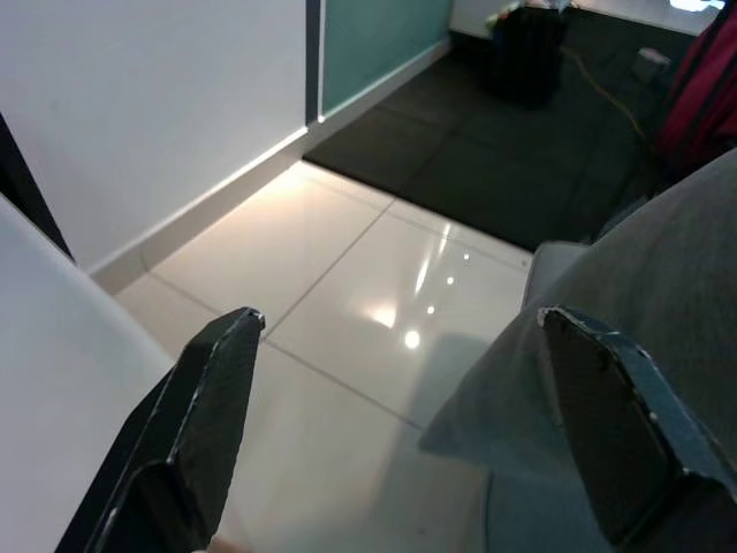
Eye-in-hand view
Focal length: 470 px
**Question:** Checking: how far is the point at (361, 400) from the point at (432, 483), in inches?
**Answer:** 7.9

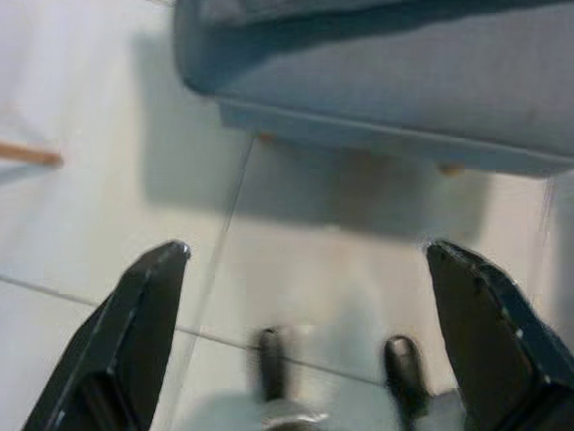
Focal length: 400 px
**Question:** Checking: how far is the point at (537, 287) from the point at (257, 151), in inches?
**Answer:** 22.4

